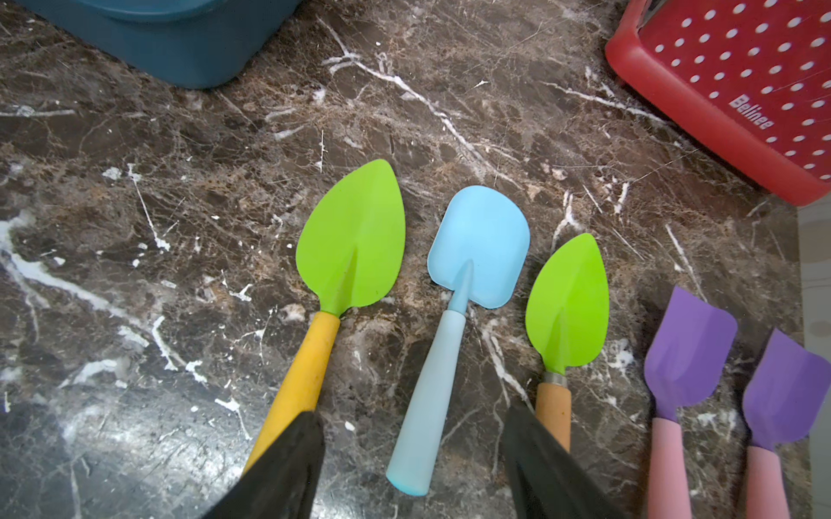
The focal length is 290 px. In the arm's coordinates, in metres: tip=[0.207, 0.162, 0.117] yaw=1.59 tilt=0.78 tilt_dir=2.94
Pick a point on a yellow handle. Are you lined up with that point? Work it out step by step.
Yellow handle: at (305, 376)
Spot straight below the gripper: (380, 385)
Offset right in the picture ≈ -0.046 m
Offset up in the picture ≈ 0.007 m
Picture right, in the arm's axes = (cos(yaw), sin(yaw)) = (cos(1.59), sin(1.59)) = (-0.019, 1.000)
Picture up, in the arm's axes = (-sin(yaw), cos(yaw)) = (-1.000, -0.019)
Move = offset right × picture right + offset up × picture up = -0.046 × (-0.019, 1.000) + 0.007 × (-1.000, -0.019) = (-0.006, -0.046) m
New position = tip + move = (0.207, 0.162) + (-0.006, -0.046) = (0.201, 0.116) m
Distance to move = √((-0.006)² + (-0.046)²) = 0.046 m
Lined up (within 0.02 m)? 0.046 ≥ 0.02, so no
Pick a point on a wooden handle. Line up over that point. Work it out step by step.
Wooden handle: at (554, 412)
Spot straight below the gripper: (380, 385)
Offset right in the picture ≈ 0.118 m
Offset up in the picture ≈ -0.015 m
Picture right, in the arm's axes = (cos(yaw), sin(yaw)) = (cos(1.59), sin(1.59)) = (-0.019, 1.000)
Picture up, in the arm's axes = (-sin(yaw), cos(yaw)) = (-1.000, -0.019)
Move = offset right × picture right + offset up × picture up = 0.118 × (-0.019, 1.000) + (-0.015) × (-1.000, -0.019) = (0.013, 0.118) m
New position = tip + move = (0.207, 0.162) + (0.013, 0.118) = (0.220, 0.280) m
Distance to move = √(0.013² + 0.118²) = 0.119 m
Lined up before the move (within 0.02 m)? 0.119 ≥ 0.02, so no
